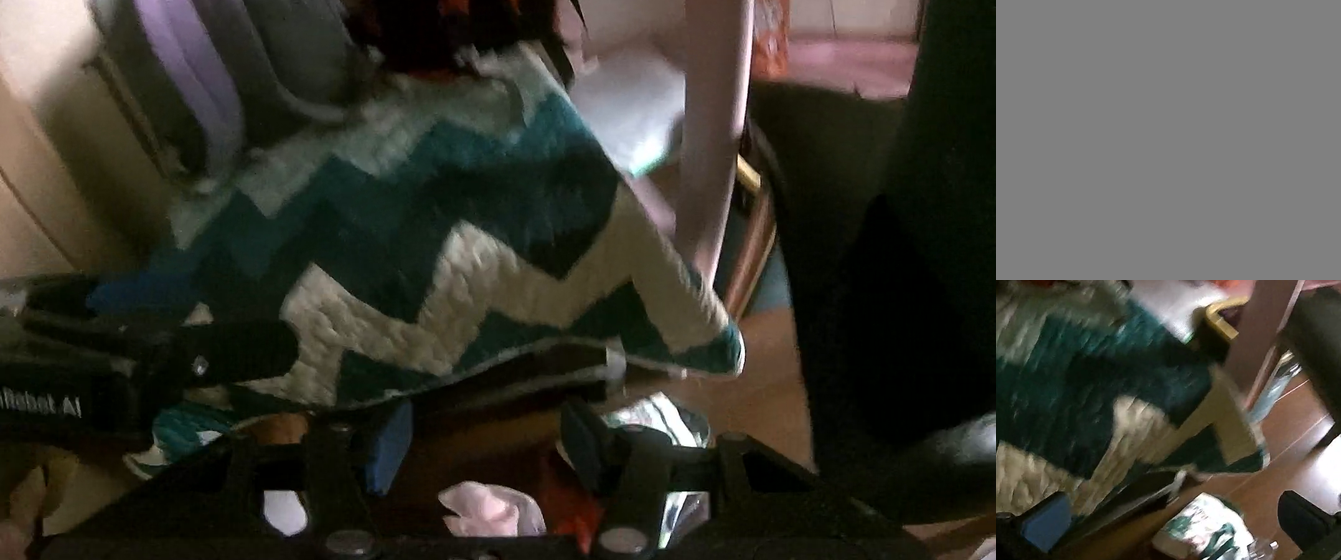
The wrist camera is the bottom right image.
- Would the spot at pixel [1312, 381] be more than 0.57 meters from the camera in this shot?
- No.
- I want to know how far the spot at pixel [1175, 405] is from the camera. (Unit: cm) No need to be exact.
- 41 centimeters.
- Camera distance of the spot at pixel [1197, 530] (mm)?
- 608 millimeters.
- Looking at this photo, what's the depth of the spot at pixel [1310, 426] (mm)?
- 951 millimeters.
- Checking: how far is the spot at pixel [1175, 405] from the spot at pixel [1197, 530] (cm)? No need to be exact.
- 31 centimeters.
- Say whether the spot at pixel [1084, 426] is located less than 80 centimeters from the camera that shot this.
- Yes.
